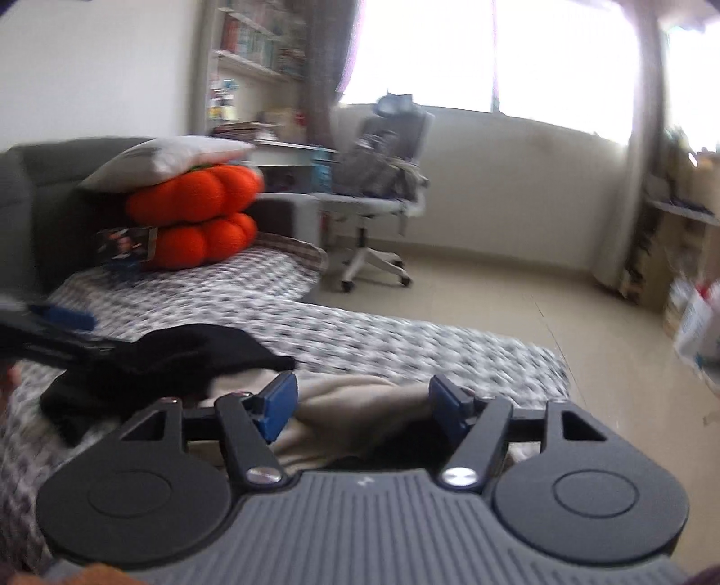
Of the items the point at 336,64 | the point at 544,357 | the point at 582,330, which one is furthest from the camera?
the point at 336,64

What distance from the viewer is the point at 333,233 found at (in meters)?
2.33

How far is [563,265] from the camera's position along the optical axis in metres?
2.10

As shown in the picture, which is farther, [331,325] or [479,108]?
[479,108]

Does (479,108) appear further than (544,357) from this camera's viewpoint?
Yes

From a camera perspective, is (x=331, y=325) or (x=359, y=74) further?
(x=359, y=74)

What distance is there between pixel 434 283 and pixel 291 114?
1434mm

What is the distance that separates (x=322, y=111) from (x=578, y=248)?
203.7 cm

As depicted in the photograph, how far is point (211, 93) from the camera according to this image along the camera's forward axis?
4.199 ft

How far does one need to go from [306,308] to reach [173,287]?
0.31 meters

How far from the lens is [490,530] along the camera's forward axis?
3.9cm

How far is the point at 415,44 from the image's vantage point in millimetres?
1884

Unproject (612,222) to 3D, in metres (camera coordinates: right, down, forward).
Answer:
(1.712, -0.524, 1.763)

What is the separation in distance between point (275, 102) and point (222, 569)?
8.272ft

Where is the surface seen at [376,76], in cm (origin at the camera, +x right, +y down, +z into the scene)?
(11.0, -161.2, 204.2)

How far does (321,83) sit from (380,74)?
0.45 m

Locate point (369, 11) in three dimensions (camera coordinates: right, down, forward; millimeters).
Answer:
(60, -2047, 1725)

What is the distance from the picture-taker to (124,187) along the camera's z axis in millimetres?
689

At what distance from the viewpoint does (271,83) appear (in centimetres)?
189.0

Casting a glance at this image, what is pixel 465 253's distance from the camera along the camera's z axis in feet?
7.56

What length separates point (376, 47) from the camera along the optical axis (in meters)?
1.95

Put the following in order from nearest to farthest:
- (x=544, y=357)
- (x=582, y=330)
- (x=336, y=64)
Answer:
(x=544, y=357) < (x=582, y=330) < (x=336, y=64)

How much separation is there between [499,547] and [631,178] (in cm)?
246.7
